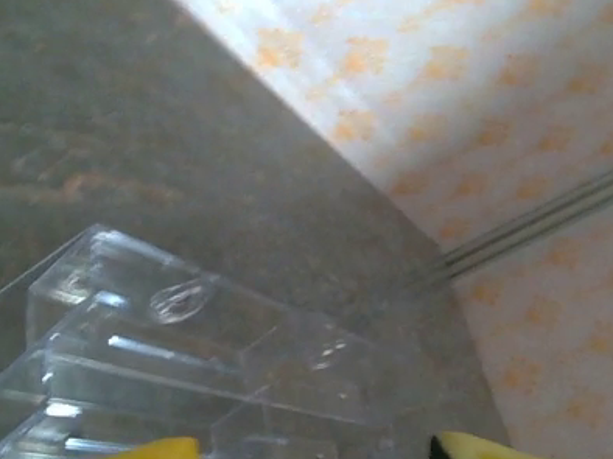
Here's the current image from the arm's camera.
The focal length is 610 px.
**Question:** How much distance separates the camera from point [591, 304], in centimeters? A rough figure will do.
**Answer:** 83 centimeters

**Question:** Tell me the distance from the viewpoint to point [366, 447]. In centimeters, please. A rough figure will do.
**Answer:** 45 centimeters

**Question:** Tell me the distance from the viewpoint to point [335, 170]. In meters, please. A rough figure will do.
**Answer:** 0.70 meters

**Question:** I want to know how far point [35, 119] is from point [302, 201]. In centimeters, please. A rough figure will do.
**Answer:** 29 centimeters

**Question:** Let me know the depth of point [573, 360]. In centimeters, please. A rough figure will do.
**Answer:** 82 centimeters

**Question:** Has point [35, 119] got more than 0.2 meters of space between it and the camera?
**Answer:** yes

